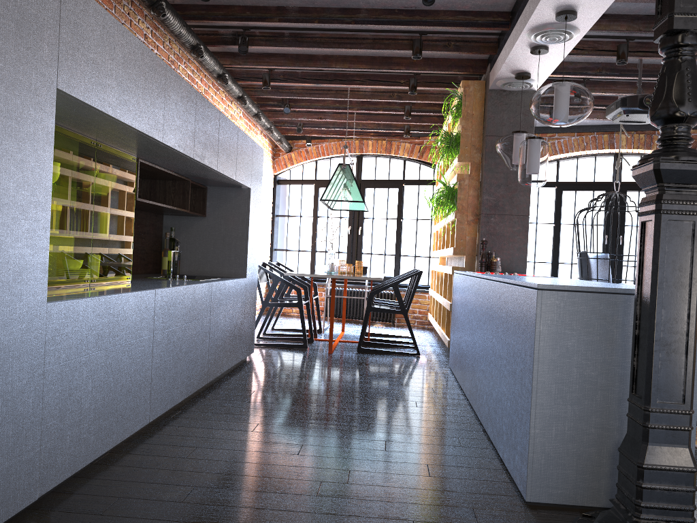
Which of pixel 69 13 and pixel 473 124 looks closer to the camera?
pixel 69 13

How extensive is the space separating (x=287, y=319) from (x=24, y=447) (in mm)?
6582

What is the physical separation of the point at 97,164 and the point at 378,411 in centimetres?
206

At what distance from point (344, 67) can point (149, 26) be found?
1753 millimetres

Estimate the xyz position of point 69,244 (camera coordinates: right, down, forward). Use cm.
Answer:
(-128, -10, 278)

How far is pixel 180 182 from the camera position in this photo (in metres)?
4.36

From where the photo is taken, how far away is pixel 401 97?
644 cm

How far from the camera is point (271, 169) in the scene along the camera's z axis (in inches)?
360

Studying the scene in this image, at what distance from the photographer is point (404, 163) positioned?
8.60 m

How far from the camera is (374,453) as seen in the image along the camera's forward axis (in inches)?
110

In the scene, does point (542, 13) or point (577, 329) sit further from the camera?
point (542, 13)

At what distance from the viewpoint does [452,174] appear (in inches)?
242

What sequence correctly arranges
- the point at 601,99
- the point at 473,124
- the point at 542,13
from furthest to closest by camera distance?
the point at 601,99, the point at 473,124, the point at 542,13

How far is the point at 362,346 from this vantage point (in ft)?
20.4

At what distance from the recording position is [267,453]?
2.74 metres

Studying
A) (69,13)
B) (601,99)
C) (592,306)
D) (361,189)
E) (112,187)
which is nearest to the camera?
(69,13)

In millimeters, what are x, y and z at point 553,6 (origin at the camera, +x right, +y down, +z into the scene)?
(1182, -1496, 3488)

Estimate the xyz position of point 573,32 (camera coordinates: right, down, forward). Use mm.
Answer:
(1417, -1468, 3803)

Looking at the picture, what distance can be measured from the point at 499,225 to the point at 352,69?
192cm

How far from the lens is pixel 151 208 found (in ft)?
13.6

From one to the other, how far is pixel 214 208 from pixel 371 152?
13.8 feet

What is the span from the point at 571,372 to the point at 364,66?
12.8ft
